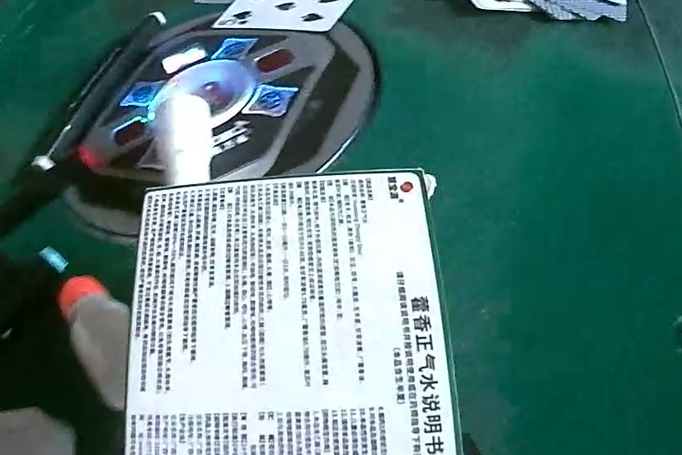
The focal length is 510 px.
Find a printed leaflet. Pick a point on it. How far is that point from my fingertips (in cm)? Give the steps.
Where the fingertips would meet: pixel (298, 444), depth ≈ 12.9 cm
Printed leaflet: pixel (292, 399), depth ≈ 10.1 cm
Ahead = object depth − fingertip depth = 10.1 − 12.9 = -2.8 cm
Right of the fingertips ≈ -0.1 cm
Down from the fingertips ≈ -1.8 cm
Total distance = √(ahead² + right² + down²) = √((-2.8)² + (-0.1)² + (-1.8)²) = 3.3 cm
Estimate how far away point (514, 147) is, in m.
0.21
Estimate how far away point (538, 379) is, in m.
0.17
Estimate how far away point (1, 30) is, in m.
0.43
